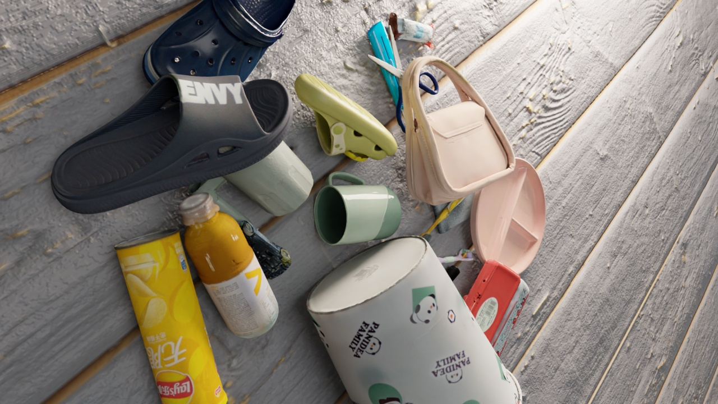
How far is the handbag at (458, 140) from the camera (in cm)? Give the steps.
Opposite edges: (437, 57), (437, 205)
Actual size ≈ 24.0 cm
Size in the image = 205 - 57 = 148 px
Focal length ≈ 510 px
Depth = focal length · actual size / size in the image = 510 · 24.0 / 148 = 82.7 cm
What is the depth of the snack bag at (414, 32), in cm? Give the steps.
Opposite edges: (388, 24), (431, 38)
Actual size ≈ 7.6 cm
Size in the image = √((431 - 388)² + (38 - 24)²) = 45 px
Depth = focal length · actual size / size in the image = 510 · 7.6 / 45 = 86.1 cm
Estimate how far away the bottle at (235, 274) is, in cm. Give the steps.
Opposite edges: (192, 195), (261, 334)
Actual size ≈ 18.4 cm
Size in the image = √((261 - 192)² + (334 - 195)²) = 155 px
Depth = focal length · actual size / size in the image = 510 · 18.4 / 155 = 60.5 cm
